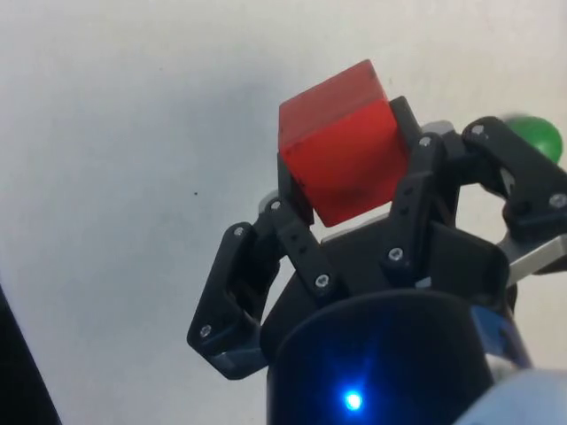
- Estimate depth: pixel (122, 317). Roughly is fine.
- Around 49 centimeters
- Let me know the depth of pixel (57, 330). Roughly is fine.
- Around 50 centimeters
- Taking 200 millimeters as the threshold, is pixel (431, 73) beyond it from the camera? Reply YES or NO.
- YES
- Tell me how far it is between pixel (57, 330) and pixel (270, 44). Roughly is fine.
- Around 32 centimeters
